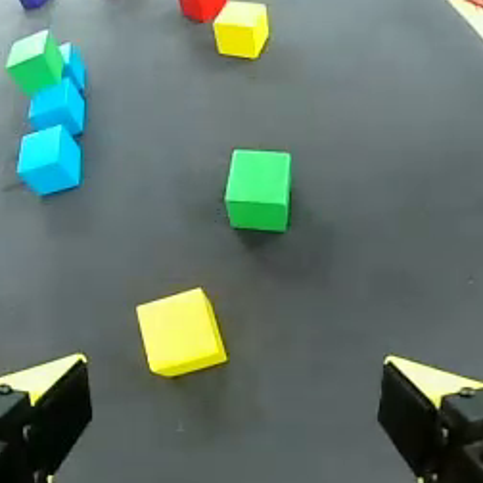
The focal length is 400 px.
### For the shortest reach from an image edge to the blue cube located at <50, 158>, should the arm enter from the left or right edge?
left

### Facing the camera, which way do I nudge the blue cube located at <50, 158> so it gets nearer the yellow cube located at <183, 342>, my right or left?
left

### Using the usual image convention with the origin at the top-left corner, which has a greater row index: the green cube located at <259, 177> or the yellow cube located at <183, 342>?
the yellow cube

### Suppose a light puff of air blows the green cube located at <259, 177> slightly toward the camera's left. Do the green cube located at <259, 177> and the yellow cube located at <183, 342> end up further apart or closer together?
closer together

